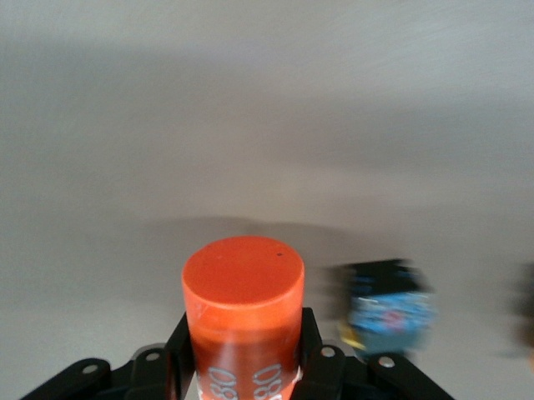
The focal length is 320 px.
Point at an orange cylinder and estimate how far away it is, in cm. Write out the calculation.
Position in the image: (244, 281)
Endpoints: (187, 317), (300, 317)
Span in pixels = 300 − 187 = 113 px
Real span ≈ 4.0 cm
Distance from the camera = focal length × real span / span in pixels = 320 × 4.0 / 113 = 11.3 cm
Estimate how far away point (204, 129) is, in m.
0.15
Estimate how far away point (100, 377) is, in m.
0.10
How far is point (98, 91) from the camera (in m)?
0.14
